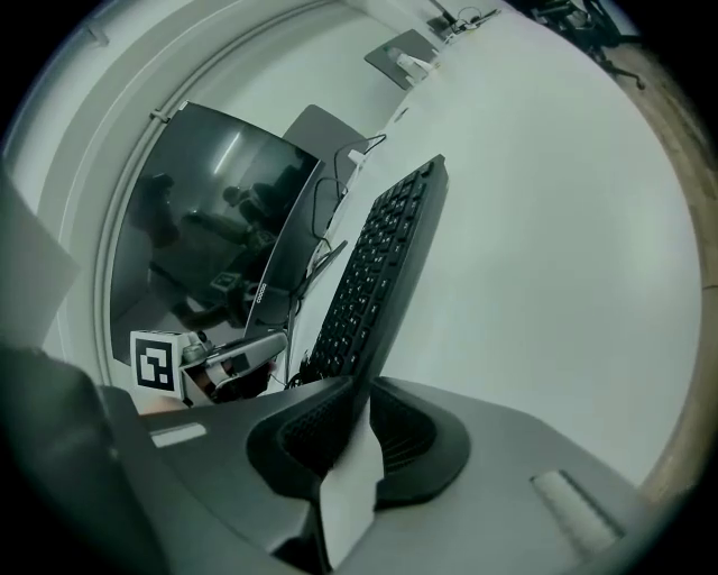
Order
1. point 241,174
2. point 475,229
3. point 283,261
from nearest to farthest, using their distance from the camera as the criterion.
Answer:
1. point 475,229
2. point 241,174
3. point 283,261

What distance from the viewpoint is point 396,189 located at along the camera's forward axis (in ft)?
0.550

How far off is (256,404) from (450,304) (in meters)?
0.121

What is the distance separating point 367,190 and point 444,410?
1.261ft

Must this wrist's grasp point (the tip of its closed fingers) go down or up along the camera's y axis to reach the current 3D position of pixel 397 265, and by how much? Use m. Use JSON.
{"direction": "up", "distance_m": 0.070}

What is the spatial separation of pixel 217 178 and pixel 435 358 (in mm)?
431

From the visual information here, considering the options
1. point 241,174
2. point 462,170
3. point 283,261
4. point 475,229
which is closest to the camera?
point 475,229

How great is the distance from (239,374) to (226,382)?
23 millimetres

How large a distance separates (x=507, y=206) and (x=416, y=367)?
0.412 ft

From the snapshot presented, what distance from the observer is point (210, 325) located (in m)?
0.292

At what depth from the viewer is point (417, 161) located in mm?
202

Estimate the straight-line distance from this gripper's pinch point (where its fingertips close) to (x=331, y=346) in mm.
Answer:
62

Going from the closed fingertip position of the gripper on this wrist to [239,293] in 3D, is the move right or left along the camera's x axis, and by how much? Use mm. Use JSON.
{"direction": "left", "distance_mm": 238}

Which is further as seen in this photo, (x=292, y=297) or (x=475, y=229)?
(x=292, y=297)

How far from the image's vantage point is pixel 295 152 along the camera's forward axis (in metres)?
0.283

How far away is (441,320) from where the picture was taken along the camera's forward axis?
0.105m

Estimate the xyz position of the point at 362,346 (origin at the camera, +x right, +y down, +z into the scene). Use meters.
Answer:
(0.003, 0.044, 0.125)

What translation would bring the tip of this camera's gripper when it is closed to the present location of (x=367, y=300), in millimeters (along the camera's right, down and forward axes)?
(14, -43, 35)

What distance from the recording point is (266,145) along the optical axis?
0.254 m

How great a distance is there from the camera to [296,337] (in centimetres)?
37.5

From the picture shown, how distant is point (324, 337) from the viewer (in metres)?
0.186

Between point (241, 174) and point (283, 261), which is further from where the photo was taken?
point (283, 261)

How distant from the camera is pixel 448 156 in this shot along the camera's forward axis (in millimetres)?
149

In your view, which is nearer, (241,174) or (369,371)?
(369,371)

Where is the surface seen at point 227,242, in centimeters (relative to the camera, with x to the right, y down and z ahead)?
(-25.5, -9.1, 27.6)

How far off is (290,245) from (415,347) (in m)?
0.396

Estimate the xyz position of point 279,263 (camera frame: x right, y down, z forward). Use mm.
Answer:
(-195, -63, 396)
